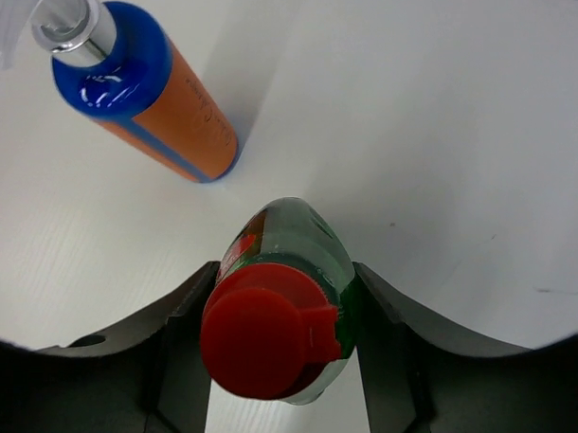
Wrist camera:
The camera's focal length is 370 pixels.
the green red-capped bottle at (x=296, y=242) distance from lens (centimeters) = 10.7
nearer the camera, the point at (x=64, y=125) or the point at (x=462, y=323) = point at (x=462, y=323)
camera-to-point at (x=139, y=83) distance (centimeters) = 16.1
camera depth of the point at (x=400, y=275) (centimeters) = 26.7
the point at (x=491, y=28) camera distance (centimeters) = 28.7
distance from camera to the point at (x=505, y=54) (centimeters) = 28.3
